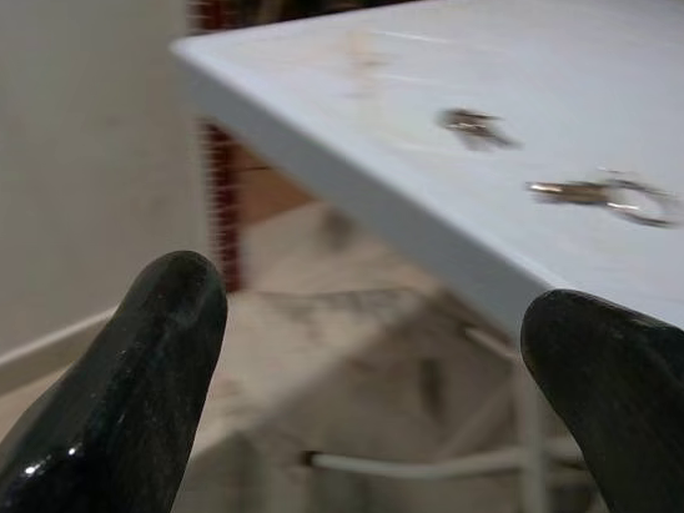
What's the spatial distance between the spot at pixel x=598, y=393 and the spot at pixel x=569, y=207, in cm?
21.8 centimeters
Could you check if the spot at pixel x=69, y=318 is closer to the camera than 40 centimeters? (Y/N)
N
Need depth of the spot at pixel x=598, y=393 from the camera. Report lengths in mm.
79 millimeters
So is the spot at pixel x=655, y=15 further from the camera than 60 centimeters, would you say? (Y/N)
Y
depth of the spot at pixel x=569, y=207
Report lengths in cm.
27.4 centimeters
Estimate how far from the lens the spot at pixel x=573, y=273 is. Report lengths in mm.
233 millimeters
